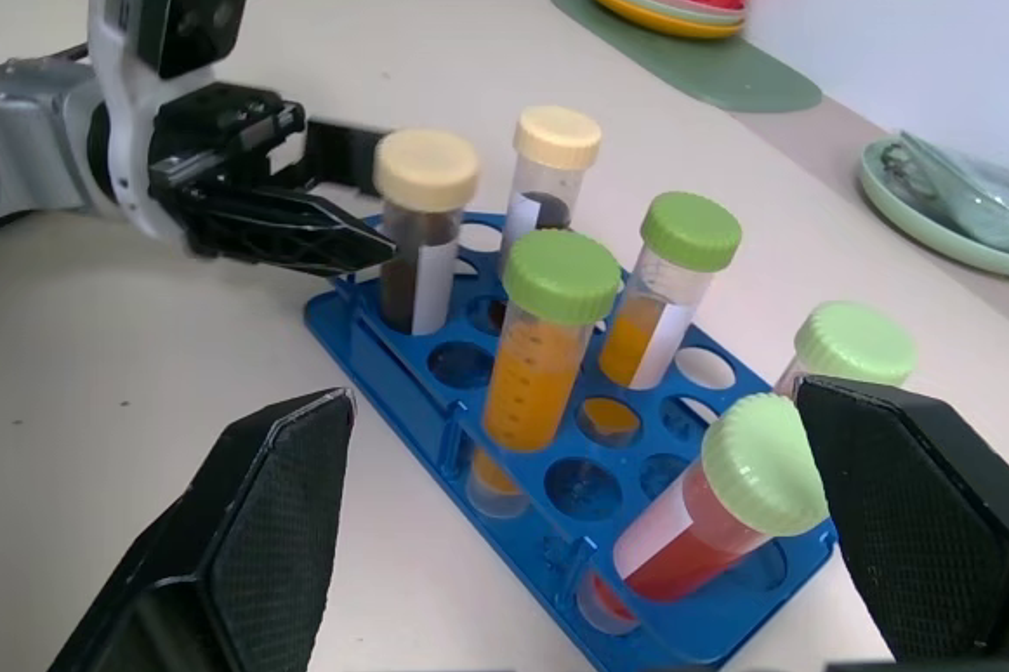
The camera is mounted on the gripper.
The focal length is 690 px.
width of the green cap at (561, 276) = 1.3 inches
